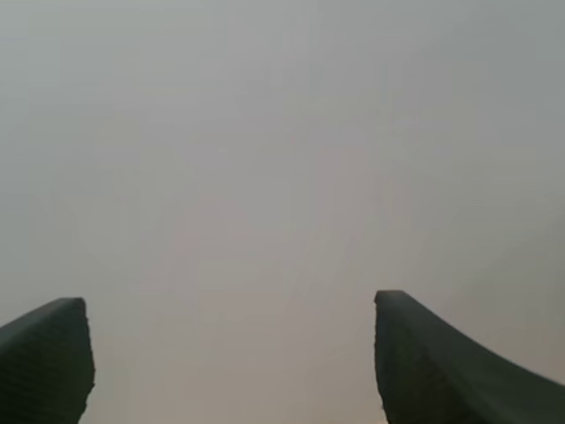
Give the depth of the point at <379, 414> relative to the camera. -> About 24.3in.
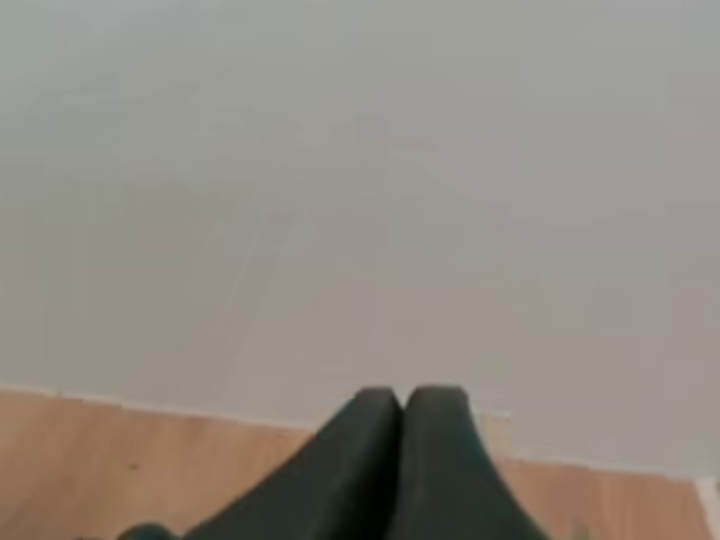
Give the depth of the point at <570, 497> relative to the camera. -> About 19.3in.
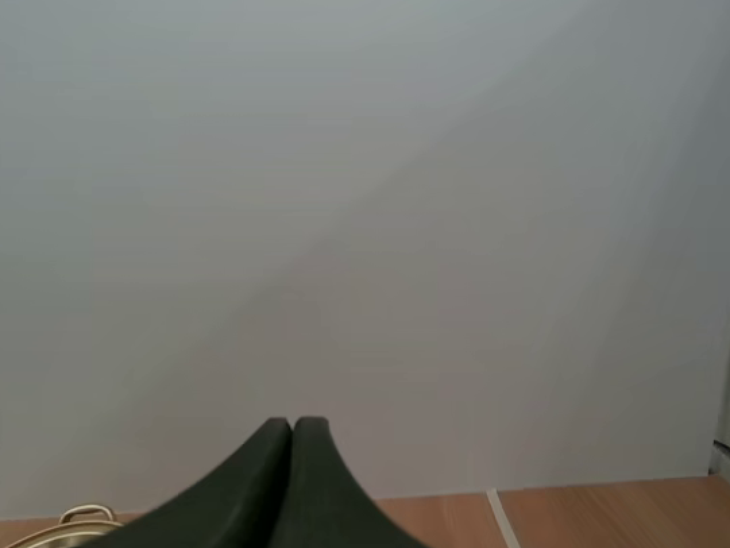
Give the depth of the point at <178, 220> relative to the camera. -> About 19.6in.
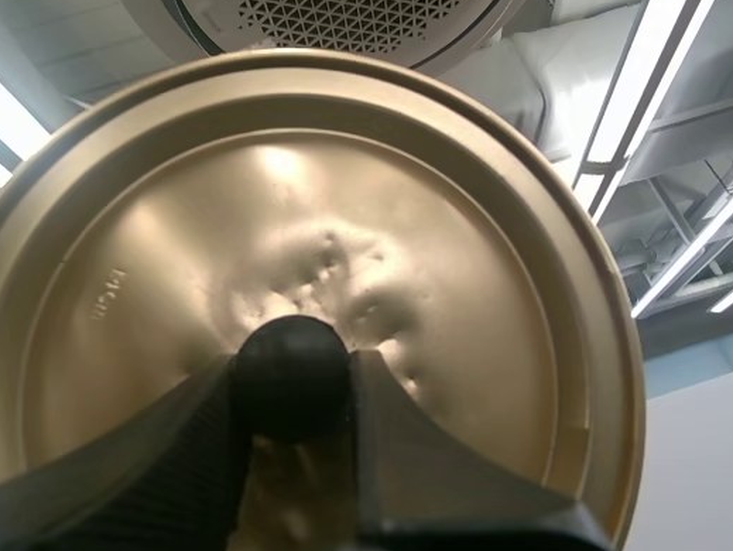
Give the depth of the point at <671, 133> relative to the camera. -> About 93.5in.
